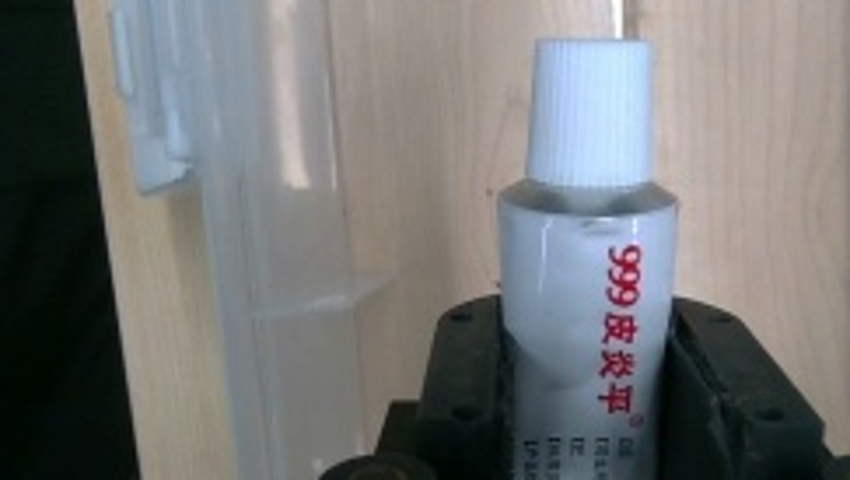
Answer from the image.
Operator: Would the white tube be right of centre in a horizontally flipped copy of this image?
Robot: no
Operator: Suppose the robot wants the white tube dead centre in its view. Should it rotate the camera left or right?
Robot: right
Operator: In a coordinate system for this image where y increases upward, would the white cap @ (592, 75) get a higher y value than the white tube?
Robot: yes
